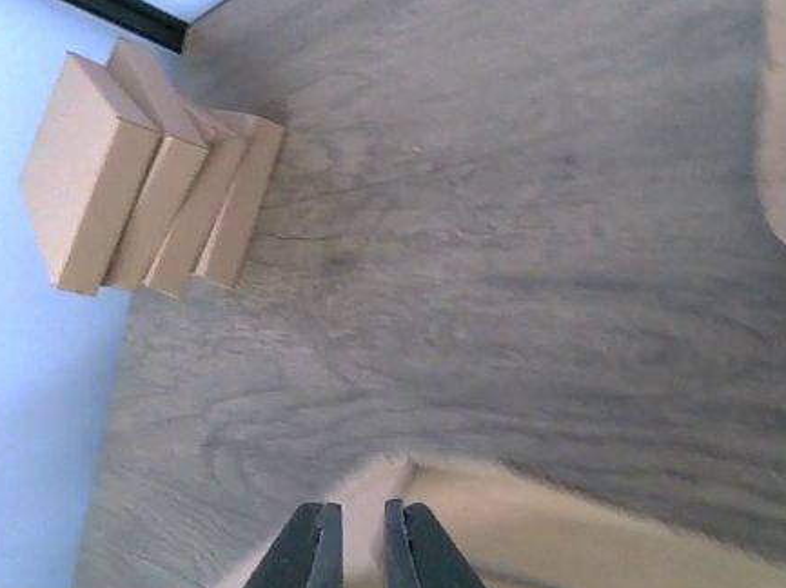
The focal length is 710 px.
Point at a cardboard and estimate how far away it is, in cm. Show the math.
Position in the image: (93, 151)
Opposite edges: (47, 262), (118, 85)
Span in the image = sqrt((118 - 47)**2 + (262 - 85)**2) = 191 px
Actual span ~ 14.2 cm
Depth = focal length * actual span / span in the image = 710 * 14.2 / 191 = 52.8 cm
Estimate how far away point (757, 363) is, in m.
0.259
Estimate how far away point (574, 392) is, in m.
0.314
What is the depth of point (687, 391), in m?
0.276
